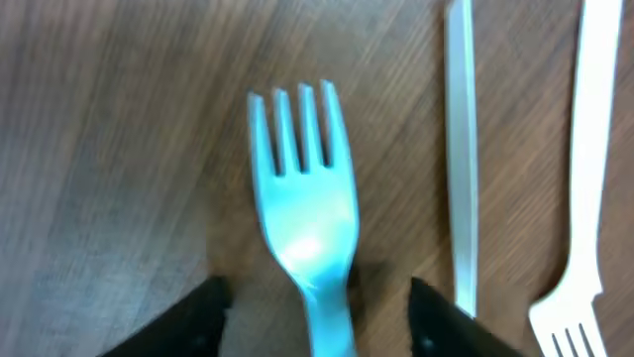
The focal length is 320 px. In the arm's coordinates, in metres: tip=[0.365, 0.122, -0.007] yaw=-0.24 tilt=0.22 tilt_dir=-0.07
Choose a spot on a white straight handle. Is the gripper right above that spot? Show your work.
White straight handle: pixel (461, 149)
Going straight down, the gripper lands at: (315, 293)
Offset right in the image ≈ 0.045 m
Offset up in the image ≈ 0.040 m
Image right, in the arm's axes = (cos(yaw), sin(yaw)) = (cos(-0.24), sin(-0.24)) = (0.971, -0.238)
Image up, in the arm's axes = (-sin(yaw), cos(yaw)) = (0.238, 0.971)
Move = offset right × image right + offset up × image up = 0.045 × (0.971, -0.238) + 0.040 × (0.238, 0.971) = (0.053, 0.028) m
Target = tip + move = (0.365, 0.122) + (0.053, 0.028) = (0.418, 0.150) m
Length of the move = √(0.053² + 0.028²) = 0.060 m
Lined up (within 0.02 m)? 0.060 ≥ 0.02, so no
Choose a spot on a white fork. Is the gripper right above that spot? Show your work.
White fork: pixel (584, 198)
Going straight down, the gripper lands at: (315, 293)
Offset right in the image ≈ 0.098 m
Offset up in the image ≈ 0.019 m
Image right, in the arm's axes = (cos(yaw), sin(yaw)) = (cos(-0.24), sin(-0.24)) = (0.971, -0.238)
Image up, in the arm's axes = (-sin(yaw), cos(yaw)) = (0.238, 0.971)
Move = offset right × image right + offset up × image up = 0.098 × (0.971, -0.238) + 0.019 × (0.238, 0.971) = (0.100, -0.005) m
Target = tip + move = (0.365, 0.122) + (0.100, -0.005) = (0.465, 0.117) m
Length of the move = √(0.100² + (-0.005)²) = 0.100 m
Lined up (within 0.02 m)? 0.100 ≥ 0.02, so no
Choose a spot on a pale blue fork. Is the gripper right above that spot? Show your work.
Pale blue fork: pixel (301, 214)
Going straight down, the gripper lands at: (315, 293)
Offset right in the image ≈ -0.004 m
Offset up in the image ≈ 0.027 m
Image right, in the arm's axes = (cos(yaw), sin(yaw)) = (cos(-0.24), sin(-0.24)) = (0.971, -0.238)
Image up, in the arm's axes = (-sin(yaw), cos(yaw)) = (0.238, 0.971)
Move = offset right × image right + offset up × image up = -0.004 × (0.971, -0.238) + 0.027 × (0.238, 0.971) = (0.003, 0.027) m
Target = tip + move = (0.365, 0.122) + (0.003, 0.027) = (0.368, 0.149) m
Length of the move = √(0.003² + 0.027²) = 0.027 m
Lined up (within 0.02 m)? 0.027 ≥ 0.02, so no
